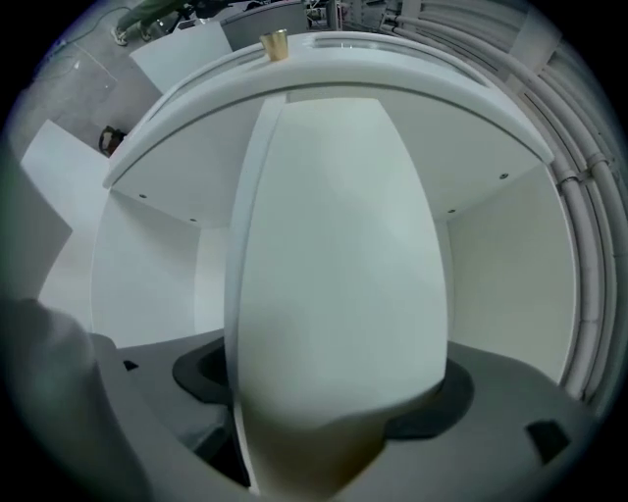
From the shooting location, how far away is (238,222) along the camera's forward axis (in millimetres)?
59

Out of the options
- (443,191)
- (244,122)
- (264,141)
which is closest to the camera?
(264,141)

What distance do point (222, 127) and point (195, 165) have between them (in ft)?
0.24

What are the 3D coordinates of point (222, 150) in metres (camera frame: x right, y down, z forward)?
(-0.101, -0.110, 0.128)

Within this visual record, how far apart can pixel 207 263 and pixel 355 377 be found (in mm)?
401

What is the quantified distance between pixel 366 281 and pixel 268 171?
0.195 ft

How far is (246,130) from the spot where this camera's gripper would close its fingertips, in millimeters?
176

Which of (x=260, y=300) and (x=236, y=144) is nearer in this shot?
(x=260, y=300)

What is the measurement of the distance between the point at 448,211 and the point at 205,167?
1.381ft

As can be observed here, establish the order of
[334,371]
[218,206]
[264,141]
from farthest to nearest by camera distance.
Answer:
[218,206] > [264,141] > [334,371]

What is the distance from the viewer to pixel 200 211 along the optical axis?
25.3cm

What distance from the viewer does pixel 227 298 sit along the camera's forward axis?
56 mm

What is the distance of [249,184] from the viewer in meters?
0.06

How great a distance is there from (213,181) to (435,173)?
30.0cm

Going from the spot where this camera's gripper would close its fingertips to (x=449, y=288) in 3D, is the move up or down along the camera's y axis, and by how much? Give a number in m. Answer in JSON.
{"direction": "down", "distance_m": 0.029}

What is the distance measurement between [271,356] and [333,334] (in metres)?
0.02

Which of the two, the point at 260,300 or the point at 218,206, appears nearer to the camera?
the point at 260,300

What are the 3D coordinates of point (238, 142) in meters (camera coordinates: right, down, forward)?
(-0.078, -0.112, 0.122)

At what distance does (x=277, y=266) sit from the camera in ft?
0.16

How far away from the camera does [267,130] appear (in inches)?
2.51

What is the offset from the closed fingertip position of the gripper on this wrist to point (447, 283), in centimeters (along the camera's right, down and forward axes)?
(29.6, 1.8, 14.7)

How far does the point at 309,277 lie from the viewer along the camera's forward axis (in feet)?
0.17

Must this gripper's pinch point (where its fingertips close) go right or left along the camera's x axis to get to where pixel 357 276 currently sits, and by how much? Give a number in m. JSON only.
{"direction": "right", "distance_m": 0.022}

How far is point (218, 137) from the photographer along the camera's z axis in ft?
0.36

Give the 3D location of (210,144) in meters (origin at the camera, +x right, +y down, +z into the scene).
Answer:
(-0.110, -0.112, 0.117)

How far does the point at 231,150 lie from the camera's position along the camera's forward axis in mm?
130

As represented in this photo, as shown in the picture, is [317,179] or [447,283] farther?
[447,283]
